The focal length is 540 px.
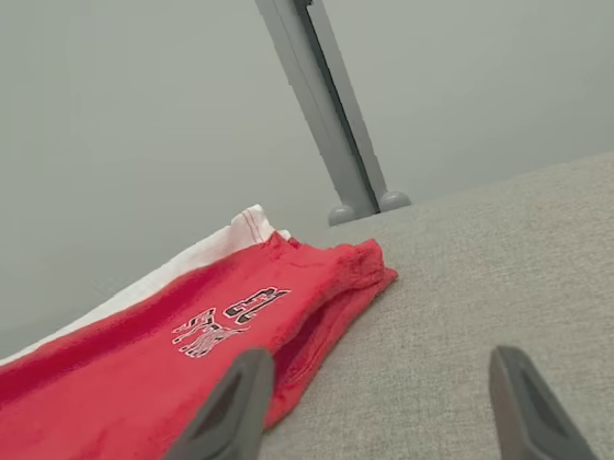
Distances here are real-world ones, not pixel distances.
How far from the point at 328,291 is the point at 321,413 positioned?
5.9 cm

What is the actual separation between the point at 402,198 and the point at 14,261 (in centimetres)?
57.0

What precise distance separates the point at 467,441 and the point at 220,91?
569mm

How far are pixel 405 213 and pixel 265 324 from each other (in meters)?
0.15

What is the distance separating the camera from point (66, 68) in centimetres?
68.4

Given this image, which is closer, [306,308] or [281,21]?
[306,308]

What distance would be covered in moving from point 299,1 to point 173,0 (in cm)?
13.3

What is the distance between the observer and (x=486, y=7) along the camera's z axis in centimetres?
57.1

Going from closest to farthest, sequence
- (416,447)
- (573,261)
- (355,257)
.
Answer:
(416,447)
(573,261)
(355,257)

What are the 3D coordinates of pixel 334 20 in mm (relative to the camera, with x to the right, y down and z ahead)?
(32, -218, 607)

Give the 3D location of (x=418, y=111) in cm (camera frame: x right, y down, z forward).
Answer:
(13.0, -13.5, 63.7)

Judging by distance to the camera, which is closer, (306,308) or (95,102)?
(306,308)

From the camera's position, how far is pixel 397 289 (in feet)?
0.88

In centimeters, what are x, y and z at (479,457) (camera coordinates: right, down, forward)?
(5.5, 7.2, 15.9)

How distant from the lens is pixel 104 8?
645 mm

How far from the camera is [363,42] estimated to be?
2.008 feet

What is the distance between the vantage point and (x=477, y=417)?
0.568ft

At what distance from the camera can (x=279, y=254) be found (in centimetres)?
33.5

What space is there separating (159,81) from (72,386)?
1.554 feet

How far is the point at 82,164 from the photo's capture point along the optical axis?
0.74m

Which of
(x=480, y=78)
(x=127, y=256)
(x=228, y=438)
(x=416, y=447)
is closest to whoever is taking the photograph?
(x=228, y=438)

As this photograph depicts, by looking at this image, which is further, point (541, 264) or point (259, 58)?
point (259, 58)

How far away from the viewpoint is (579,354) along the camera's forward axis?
18.0 cm
